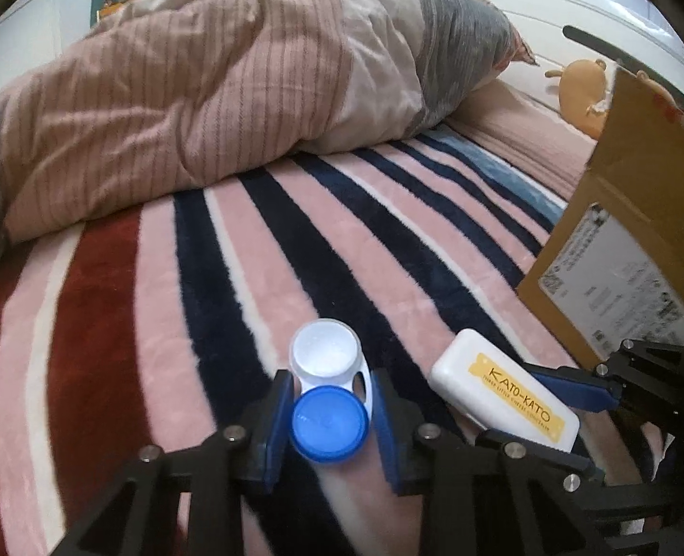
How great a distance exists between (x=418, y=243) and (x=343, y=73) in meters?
0.187

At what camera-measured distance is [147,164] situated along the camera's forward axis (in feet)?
0.681

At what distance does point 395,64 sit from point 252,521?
0.420 meters

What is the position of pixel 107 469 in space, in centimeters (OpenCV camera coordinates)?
(-11.0, 8.7, 8.0)

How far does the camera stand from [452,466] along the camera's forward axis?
0.059 meters

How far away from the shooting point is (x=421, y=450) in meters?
0.069

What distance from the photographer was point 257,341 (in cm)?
14.4

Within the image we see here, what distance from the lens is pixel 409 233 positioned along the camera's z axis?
0.220 metres

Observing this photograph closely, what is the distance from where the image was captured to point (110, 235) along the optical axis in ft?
0.637

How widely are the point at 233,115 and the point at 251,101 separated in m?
0.022

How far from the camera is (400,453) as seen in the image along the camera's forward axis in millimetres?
69

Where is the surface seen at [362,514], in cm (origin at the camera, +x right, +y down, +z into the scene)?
(1.0, 9.7, 9.1)

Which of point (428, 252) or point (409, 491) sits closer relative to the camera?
point (409, 491)

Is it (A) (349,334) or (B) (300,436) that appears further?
(A) (349,334)

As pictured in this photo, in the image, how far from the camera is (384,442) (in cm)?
8.2

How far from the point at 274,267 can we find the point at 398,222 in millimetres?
108

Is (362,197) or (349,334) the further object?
(362,197)

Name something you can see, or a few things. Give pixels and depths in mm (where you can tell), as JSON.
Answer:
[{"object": "plush toy", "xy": [584, 94]}, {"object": "striped blanket", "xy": [109, 313], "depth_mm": 141}]
